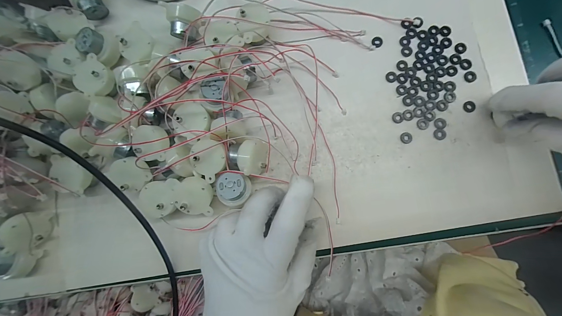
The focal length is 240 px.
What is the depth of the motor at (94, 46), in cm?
23.5
